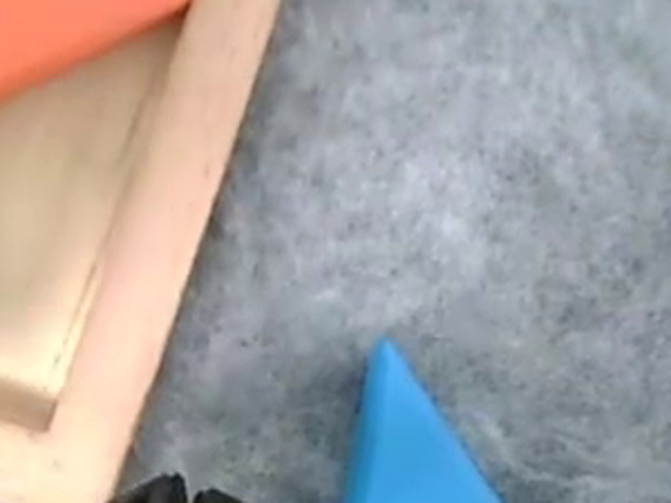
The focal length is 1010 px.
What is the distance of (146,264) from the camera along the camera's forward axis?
0.117m

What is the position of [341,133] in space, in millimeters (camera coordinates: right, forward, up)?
(1, 128, 15)

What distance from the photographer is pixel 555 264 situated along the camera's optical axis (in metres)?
0.133

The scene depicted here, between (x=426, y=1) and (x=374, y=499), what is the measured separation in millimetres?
62

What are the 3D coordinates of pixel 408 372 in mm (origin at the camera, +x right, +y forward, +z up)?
(9, 124, -15)

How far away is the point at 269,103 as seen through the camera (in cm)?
12.7

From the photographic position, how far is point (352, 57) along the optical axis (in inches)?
5.03

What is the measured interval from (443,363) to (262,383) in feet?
0.078

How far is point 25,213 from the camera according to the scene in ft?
0.396

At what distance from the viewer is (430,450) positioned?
0.124m

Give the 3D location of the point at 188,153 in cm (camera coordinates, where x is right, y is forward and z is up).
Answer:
(-1.7, 11.6, 1.1)

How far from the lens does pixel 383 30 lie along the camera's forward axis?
0.420 feet

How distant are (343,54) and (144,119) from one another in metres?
0.026

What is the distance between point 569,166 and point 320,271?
34mm

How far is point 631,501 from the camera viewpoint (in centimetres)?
13.5

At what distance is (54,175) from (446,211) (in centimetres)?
4.9

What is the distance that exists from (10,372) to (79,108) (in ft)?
0.110

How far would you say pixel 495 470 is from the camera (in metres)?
0.133
